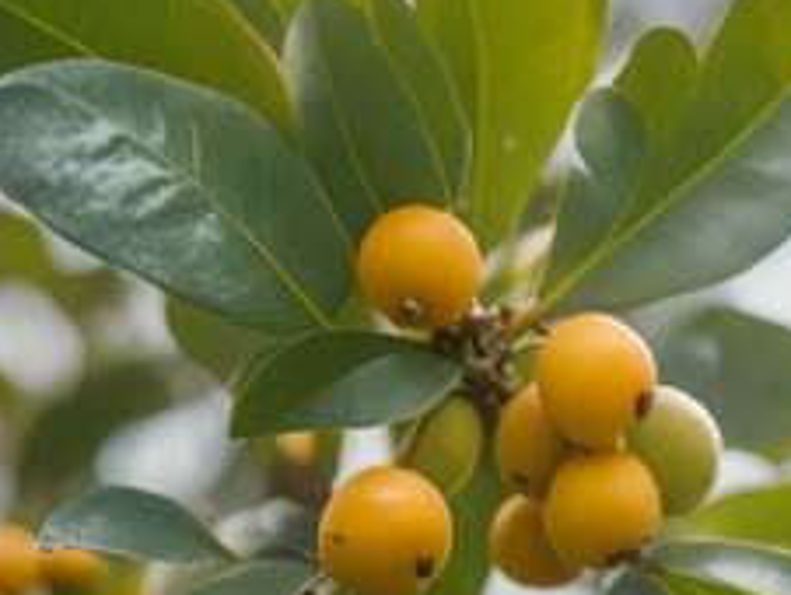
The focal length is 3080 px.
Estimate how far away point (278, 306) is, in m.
0.55
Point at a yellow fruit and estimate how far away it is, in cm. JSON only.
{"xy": [386, 537], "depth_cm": 53.8}
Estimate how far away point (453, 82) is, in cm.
58.4
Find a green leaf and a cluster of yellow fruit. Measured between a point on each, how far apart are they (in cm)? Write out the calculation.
Green leaf: at (50, 5), depth ≈ 55.7 cm
Cluster of yellow fruit: at (544, 439), depth ≈ 56.1 cm
Gap across the image ≈ 11.9 cm
Depth gap = 56.1 - 55.7 = 0.4 cm
Straight-line distance = √(gap across the image² + depth gap²) = √(11.9² + 0.4²) = 11.9 cm
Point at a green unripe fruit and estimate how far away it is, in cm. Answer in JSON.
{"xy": [677, 449], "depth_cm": 56.9}
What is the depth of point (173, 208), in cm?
53.9
